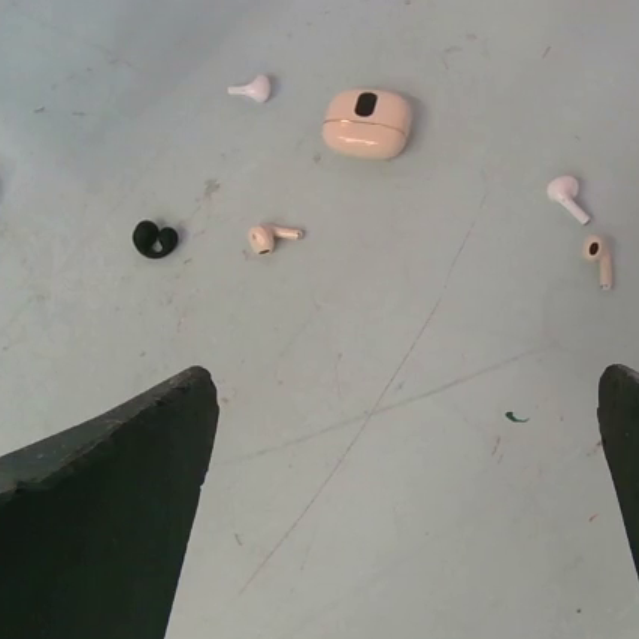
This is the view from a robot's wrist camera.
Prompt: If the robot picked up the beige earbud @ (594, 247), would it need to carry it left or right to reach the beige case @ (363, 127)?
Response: left

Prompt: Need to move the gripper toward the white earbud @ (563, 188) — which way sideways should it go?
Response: right

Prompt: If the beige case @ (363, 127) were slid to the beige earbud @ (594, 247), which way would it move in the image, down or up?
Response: down

